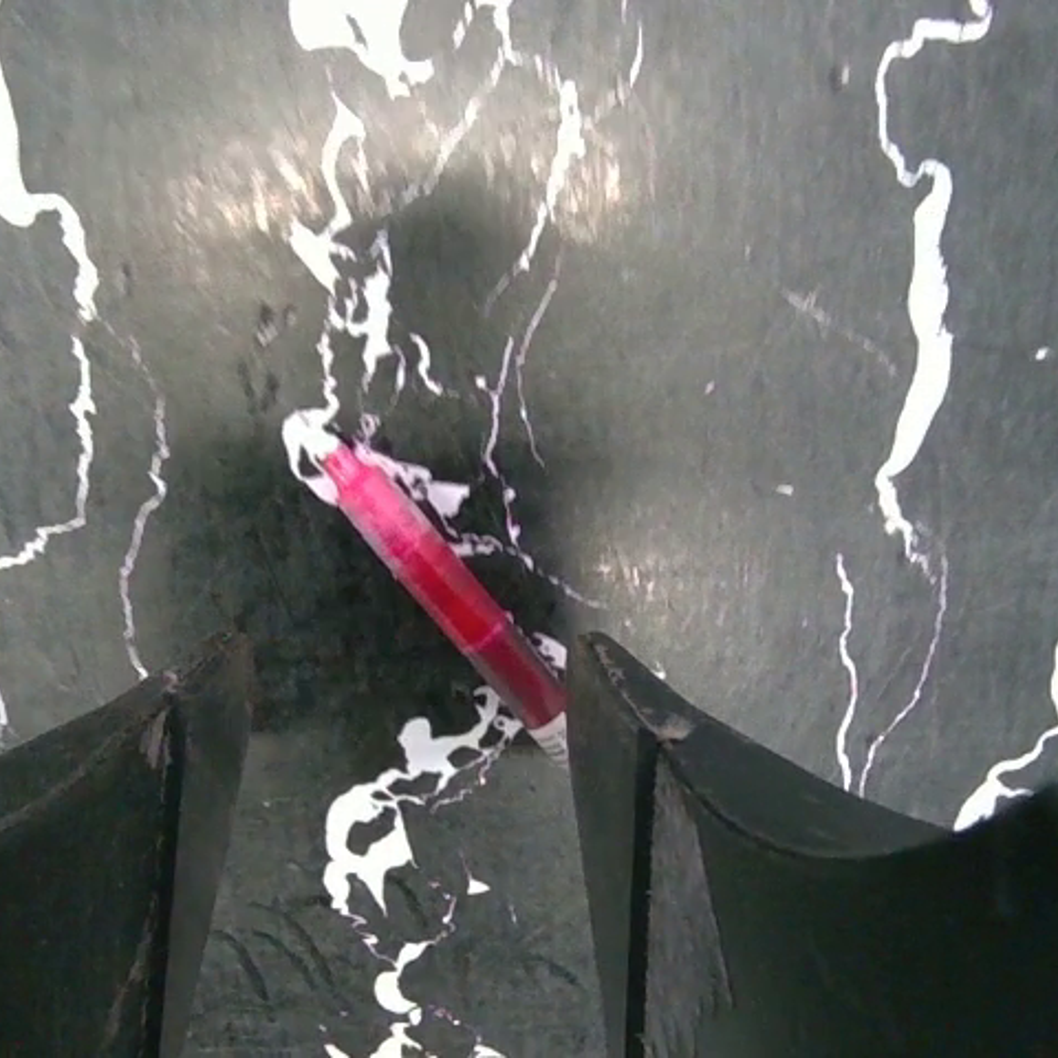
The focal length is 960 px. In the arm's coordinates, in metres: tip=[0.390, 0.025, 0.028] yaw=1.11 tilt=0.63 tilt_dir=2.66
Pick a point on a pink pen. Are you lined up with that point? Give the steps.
Pink pen: at (395, 530)
Spot straight below the gripper: (405, 621)
Gap right in the image ≈ -0.001 m
Gap up in the image ≈ 0.018 m
Image right, in the arm's axes = (cos(yaw), sin(yaw)) = (cos(1.11), sin(1.11)) = (0.445, 0.896)
Image up, in the arm's axes = (-sin(yaw), cos(yaw)) = (-0.896, 0.445)
Move = gap right × image right + gap up × image up = -0.001 × (0.445, 0.896) + 0.018 × (-0.896, 0.445) = (-0.017, 0.007) m
Goal = tip + move = (0.390, 0.025) + (-0.017, 0.007) = (0.373, 0.032) m
Distance to move = √((-0.017)² + 0.007²) = 0.018 m
Lined up (within 0.02 m)? 0.018 < 0.02, so yes
